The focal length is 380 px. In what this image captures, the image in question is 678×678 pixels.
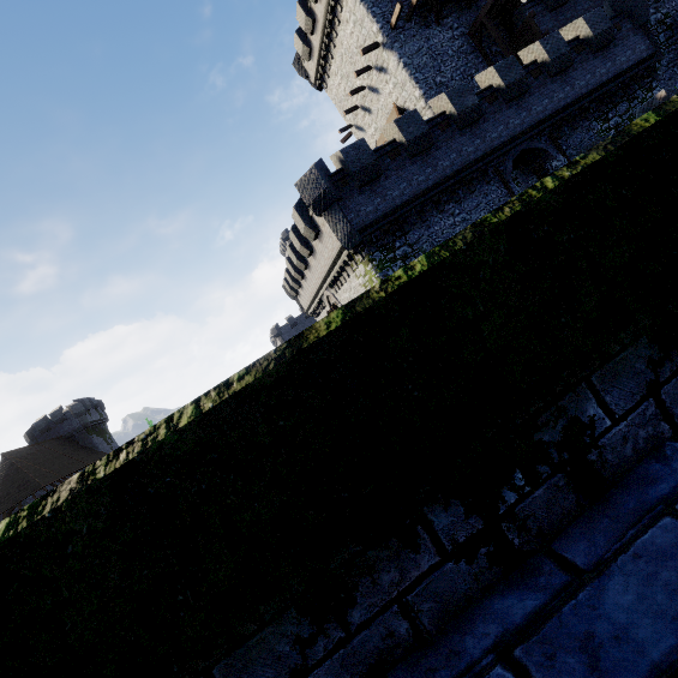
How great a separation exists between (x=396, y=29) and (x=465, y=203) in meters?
14.3

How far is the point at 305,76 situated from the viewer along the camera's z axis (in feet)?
110

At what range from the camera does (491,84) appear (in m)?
19.3

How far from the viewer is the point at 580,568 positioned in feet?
3.83

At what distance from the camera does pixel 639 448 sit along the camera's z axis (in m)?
1.38

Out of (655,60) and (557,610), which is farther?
(655,60)

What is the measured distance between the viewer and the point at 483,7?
23.5m

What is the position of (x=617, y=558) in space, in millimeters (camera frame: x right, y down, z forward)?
(766, 605, 1095)

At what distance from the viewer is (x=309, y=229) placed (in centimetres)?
2006

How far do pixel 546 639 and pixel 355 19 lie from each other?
33.0 metres

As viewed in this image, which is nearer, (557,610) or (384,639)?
(557,610)

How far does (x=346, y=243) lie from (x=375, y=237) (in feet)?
4.77

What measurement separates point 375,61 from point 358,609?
32.0 meters

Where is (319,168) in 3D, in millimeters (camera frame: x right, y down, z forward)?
(-901, -7584, 16990)

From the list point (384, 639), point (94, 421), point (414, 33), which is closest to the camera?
point (384, 639)

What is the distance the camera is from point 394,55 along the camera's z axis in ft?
80.6

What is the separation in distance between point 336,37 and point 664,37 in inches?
847

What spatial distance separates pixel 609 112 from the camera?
21004 millimetres

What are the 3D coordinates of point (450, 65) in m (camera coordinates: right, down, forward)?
(7.06, -17.56, 24.89)

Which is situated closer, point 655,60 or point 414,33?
point 655,60

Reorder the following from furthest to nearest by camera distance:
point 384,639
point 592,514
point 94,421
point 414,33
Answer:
point 94,421, point 414,33, point 592,514, point 384,639

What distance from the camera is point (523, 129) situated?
1936 centimetres

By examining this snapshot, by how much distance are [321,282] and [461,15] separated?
19.6 metres
